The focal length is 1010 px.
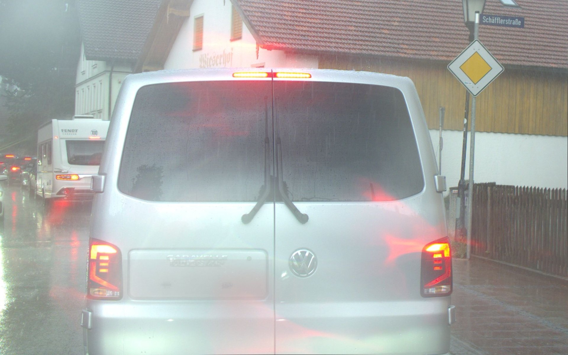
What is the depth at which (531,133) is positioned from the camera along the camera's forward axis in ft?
110

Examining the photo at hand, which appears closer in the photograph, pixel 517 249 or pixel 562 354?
pixel 562 354

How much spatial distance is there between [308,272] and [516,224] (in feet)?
29.7

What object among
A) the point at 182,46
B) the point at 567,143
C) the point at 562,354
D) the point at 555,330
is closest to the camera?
the point at 562,354

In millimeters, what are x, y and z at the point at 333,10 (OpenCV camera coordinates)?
(1683, -5282, 33061)

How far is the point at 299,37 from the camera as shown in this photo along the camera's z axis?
3082 cm

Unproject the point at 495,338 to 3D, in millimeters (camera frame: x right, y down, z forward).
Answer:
(1709, 1315, 8134)

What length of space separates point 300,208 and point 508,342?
152 inches

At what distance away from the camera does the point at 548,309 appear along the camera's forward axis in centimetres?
970

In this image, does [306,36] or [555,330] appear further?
[306,36]

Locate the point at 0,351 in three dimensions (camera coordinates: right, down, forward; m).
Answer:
(-2.22, 1.39, 8.00)

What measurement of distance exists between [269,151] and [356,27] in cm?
2817

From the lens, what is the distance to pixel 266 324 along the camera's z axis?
4.70 meters

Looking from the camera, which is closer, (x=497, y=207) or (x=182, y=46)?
(x=497, y=207)

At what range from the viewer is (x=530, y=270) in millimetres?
12800

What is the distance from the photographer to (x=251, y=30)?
34.1 m

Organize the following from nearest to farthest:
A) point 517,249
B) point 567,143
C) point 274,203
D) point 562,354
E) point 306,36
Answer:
point 274,203 < point 562,354 < point 517,249 < point 306,36 < point 567,143

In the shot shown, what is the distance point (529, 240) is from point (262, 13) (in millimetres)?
20244

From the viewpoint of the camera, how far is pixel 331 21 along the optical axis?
32449 mm

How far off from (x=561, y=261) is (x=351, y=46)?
65.7 feet

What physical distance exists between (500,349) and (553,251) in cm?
451

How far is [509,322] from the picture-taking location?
8983 millimetres

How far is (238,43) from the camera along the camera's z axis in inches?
1385
